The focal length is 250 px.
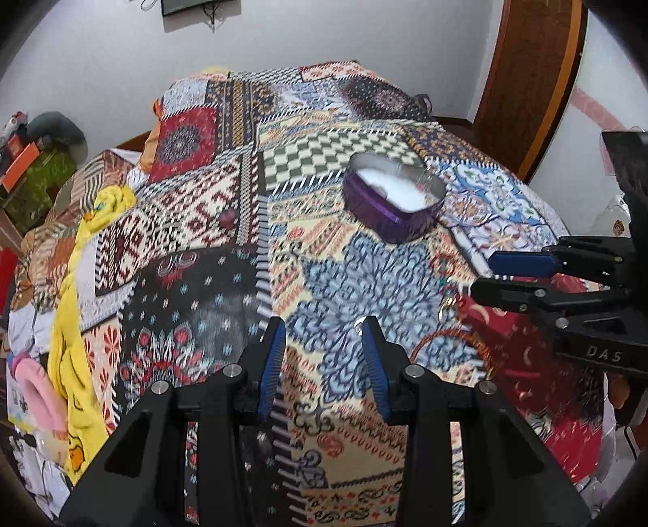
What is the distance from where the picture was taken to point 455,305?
166 mm

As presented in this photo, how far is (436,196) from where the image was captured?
8.44 inches

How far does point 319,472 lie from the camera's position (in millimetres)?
108

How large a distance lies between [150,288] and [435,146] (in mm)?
419

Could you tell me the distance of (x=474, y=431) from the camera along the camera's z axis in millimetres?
47

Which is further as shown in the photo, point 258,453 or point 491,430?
point 258,453

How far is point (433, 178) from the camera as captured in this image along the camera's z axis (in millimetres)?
231

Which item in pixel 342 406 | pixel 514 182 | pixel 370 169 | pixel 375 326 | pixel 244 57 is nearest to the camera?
pixel 375 326

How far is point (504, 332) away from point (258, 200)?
0.846 ft

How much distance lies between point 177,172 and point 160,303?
37.7cm

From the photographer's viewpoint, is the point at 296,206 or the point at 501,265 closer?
the point at 501,265

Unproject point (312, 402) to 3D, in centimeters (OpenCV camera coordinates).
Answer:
(-0.7, 8.9, 13.8)

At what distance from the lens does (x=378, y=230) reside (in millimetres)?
201

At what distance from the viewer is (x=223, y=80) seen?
53.8 cm

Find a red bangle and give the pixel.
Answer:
[450, 345]

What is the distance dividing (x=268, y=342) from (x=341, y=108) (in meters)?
0.639

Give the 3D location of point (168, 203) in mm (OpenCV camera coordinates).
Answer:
(-171, -63, 229)

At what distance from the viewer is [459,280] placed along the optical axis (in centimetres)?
17.8
